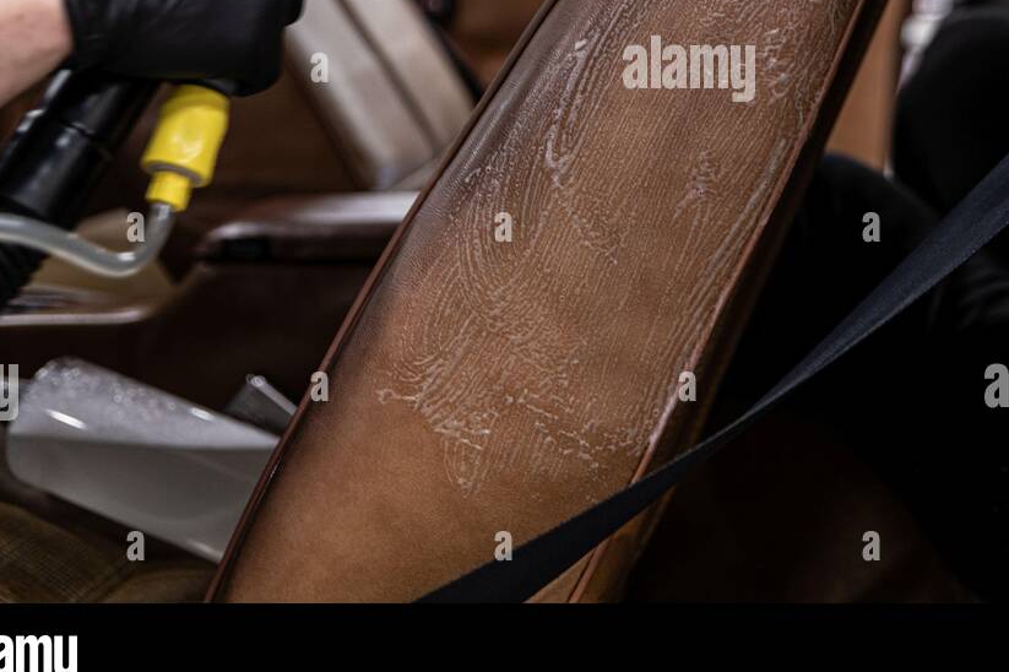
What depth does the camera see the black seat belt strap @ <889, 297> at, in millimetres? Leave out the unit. 984
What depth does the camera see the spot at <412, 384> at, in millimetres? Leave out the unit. 1011
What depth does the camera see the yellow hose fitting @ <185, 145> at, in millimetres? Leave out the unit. 997
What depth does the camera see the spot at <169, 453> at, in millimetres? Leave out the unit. 1176
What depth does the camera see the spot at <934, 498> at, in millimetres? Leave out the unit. 1199
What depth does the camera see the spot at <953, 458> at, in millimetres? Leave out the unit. 1190
